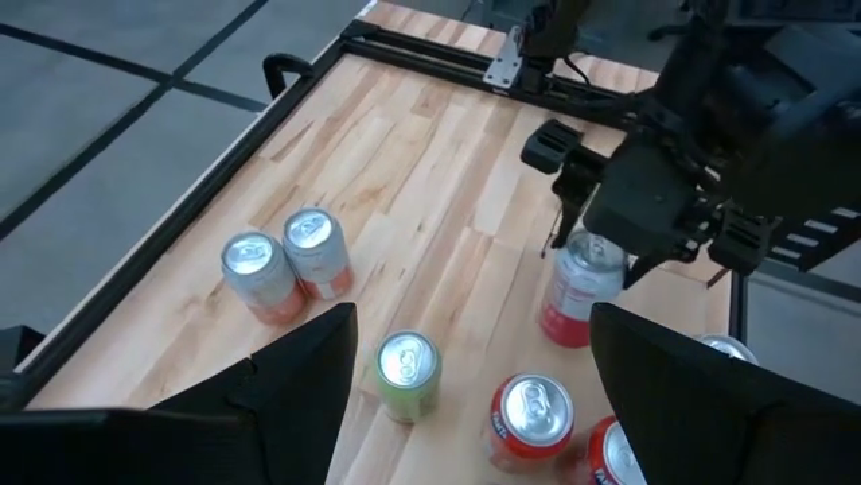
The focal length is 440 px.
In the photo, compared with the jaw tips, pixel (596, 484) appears lower.
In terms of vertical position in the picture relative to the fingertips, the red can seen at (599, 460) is further down.
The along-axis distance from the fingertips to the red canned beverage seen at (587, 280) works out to 9.6 inches.
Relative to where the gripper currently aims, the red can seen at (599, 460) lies 4.4 inches to the right and 8.0 inches down.
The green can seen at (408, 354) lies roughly 11.6 inches from the fingertips.
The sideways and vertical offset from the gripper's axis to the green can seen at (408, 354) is 1.4 inches to the left and 6.6 inches down.
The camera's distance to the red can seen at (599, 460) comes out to 12.7 inches.
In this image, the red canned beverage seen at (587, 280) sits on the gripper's right.
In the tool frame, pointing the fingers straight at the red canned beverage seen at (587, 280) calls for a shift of 4.7 inches to the right and 3.8 inches down.
